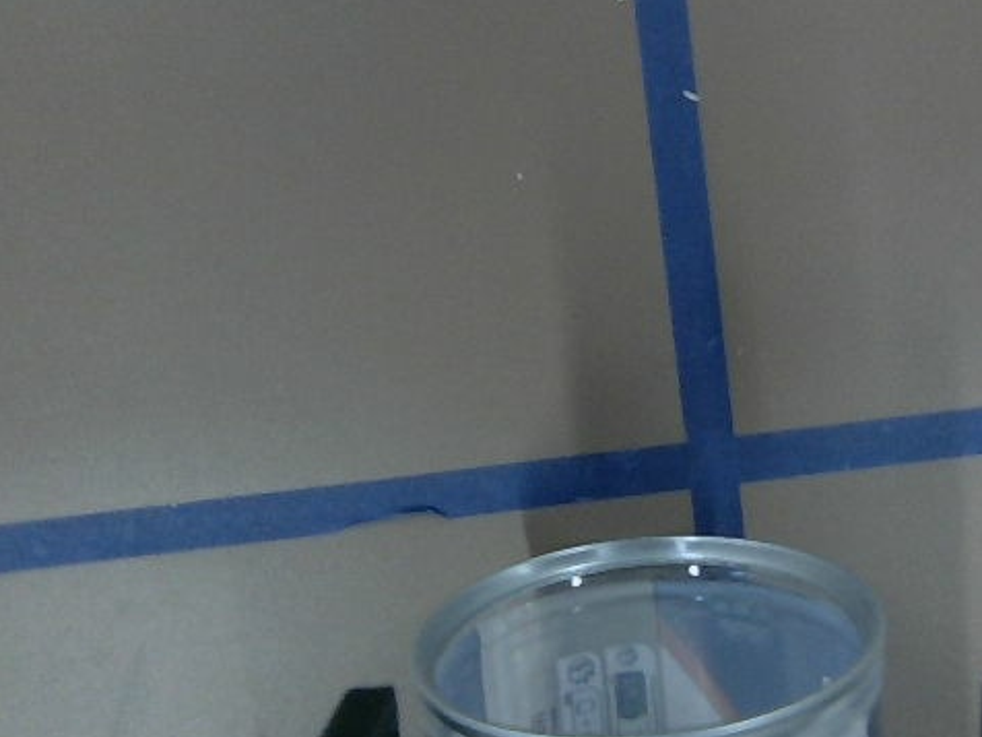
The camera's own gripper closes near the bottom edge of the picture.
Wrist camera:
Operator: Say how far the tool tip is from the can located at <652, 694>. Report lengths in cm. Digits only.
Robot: 3.9
